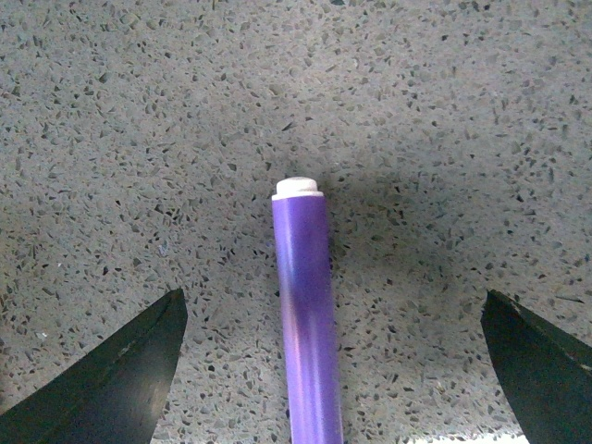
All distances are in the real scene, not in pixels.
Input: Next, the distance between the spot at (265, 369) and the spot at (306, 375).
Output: 1.6 centimetres
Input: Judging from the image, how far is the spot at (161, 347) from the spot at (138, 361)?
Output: 1.1 centimetres
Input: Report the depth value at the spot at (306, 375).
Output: 10.7 centimetres
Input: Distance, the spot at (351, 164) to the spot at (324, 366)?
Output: 6.2 centimetres
